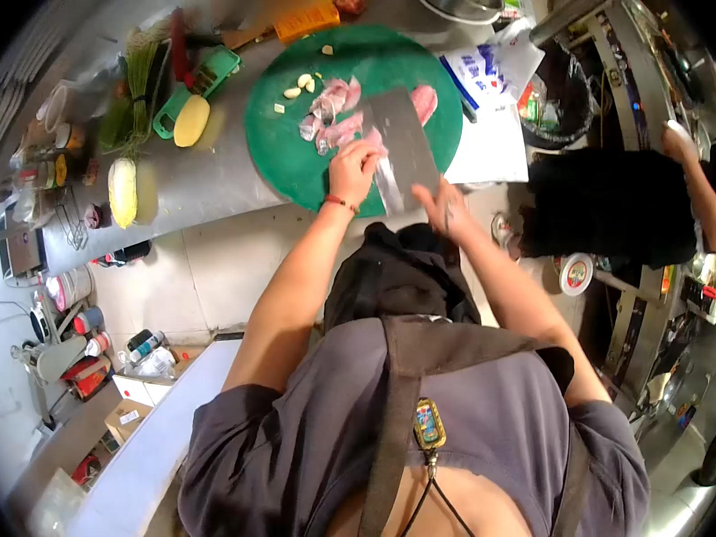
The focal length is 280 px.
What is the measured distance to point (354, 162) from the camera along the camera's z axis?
1.369 ft

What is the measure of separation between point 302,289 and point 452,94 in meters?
0.457

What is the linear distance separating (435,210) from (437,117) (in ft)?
0.658

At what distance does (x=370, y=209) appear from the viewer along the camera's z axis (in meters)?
0.487

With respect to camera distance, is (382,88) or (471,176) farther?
(471,176)

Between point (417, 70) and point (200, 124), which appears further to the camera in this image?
point (200, 124)

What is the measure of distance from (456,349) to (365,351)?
7.2 cm

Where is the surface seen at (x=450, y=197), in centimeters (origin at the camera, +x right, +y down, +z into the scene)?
(14.6, -11.4, 41.0)

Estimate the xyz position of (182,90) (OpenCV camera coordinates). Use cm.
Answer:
(-44.8, -46.5, 49.1)

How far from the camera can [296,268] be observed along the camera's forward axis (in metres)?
0.355

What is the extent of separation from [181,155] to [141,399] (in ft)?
4.738

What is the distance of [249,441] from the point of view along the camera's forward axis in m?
0.156

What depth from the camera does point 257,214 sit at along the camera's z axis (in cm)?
138.2

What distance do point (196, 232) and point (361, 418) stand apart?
1.556 meters

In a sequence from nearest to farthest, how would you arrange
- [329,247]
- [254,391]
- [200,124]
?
[254,391] → [329,247] → [200,124]

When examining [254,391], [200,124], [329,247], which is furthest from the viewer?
[200,124]

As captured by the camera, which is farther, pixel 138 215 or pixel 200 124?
pixel 138 215

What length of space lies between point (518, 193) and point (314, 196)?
112.0 cm

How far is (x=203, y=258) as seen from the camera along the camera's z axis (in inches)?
57.48

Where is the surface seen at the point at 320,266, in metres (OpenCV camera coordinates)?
(-0.053, -0.003, 0.386)

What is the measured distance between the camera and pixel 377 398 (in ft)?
0.592

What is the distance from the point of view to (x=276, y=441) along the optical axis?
156mm

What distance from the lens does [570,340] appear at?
0.844 feet
